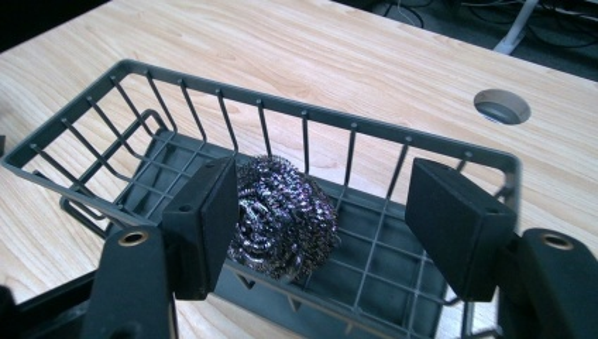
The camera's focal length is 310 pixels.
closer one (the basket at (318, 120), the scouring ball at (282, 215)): scouring ball
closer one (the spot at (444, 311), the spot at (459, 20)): spot at (444, 311)
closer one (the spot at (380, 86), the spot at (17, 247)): spot at (17, 247)
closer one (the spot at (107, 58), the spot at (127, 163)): spot at (127, 163)
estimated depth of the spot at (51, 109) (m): 0.332
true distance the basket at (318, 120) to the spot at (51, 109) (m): 0.330
